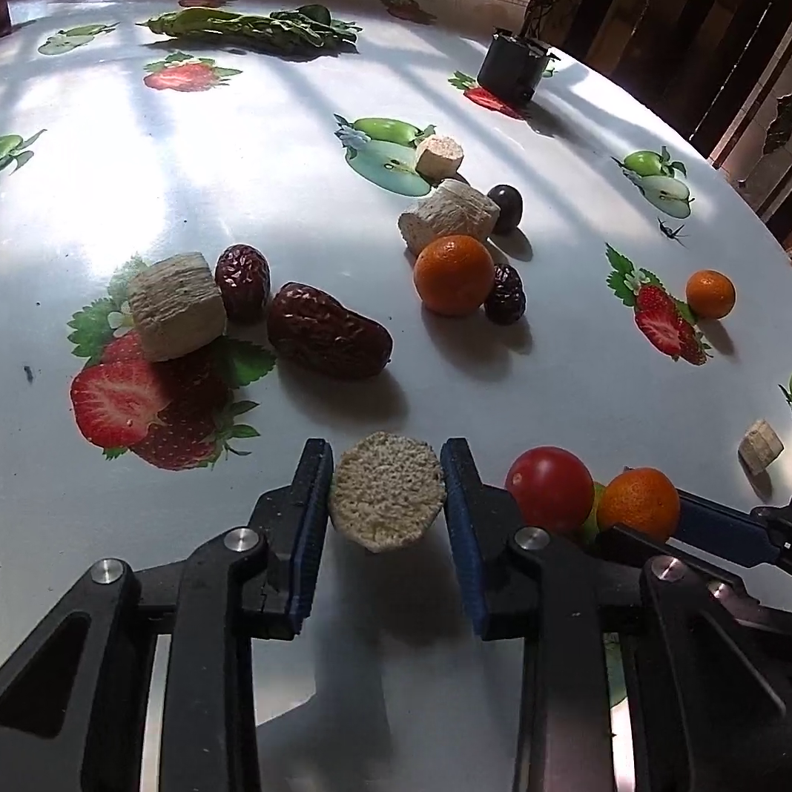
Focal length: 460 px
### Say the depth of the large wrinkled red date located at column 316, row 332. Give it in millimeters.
144 mm.

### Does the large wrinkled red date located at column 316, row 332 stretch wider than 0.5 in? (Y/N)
Y.

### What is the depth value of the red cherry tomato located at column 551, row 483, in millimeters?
130 mm.

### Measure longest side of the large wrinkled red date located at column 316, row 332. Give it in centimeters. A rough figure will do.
4 cm.

